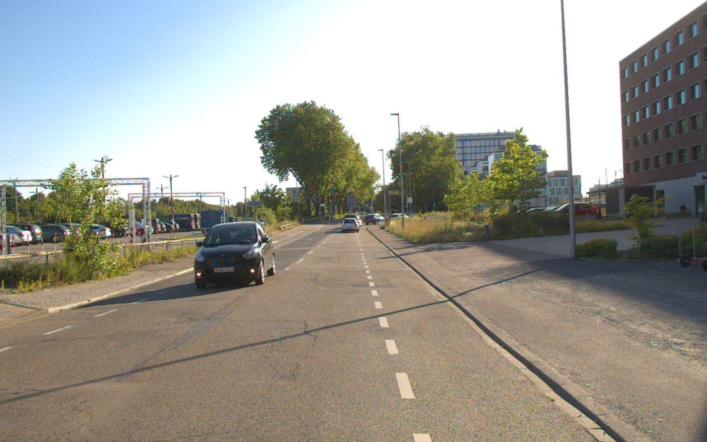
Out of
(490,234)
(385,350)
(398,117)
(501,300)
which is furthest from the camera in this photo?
(398,117)

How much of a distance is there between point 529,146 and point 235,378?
3839 cm

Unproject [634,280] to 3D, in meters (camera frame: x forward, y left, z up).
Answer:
(12.62, -5.39, -1.09)

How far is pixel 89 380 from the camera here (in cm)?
632

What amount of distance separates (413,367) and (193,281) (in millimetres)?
12034

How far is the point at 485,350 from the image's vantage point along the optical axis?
313 inches

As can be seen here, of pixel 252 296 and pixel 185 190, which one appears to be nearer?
pixel 252 296

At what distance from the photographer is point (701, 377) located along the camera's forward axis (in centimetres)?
602

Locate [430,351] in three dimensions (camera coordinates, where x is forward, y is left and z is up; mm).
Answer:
(7798, -902, -1458)

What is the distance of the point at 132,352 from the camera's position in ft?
25.5

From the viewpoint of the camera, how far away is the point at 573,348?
24.9 feet

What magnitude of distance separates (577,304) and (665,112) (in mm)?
73455

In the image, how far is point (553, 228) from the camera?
36562 millimetres

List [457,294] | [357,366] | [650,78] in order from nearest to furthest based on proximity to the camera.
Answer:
[357,366] < [457,294] < [650,78]

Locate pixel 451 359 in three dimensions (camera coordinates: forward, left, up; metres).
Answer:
(7.27, -1.07, -1.44)

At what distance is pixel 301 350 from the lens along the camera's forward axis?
25.4 ft

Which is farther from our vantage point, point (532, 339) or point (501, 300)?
point (501, 300)

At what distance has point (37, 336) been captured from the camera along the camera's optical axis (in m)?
9.43

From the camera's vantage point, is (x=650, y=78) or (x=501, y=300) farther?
(x=650, y=78)

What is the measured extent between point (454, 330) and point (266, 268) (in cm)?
880

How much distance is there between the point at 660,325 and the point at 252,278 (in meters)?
11.0

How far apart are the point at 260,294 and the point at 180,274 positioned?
8.25 meters

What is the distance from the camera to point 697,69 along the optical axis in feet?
221
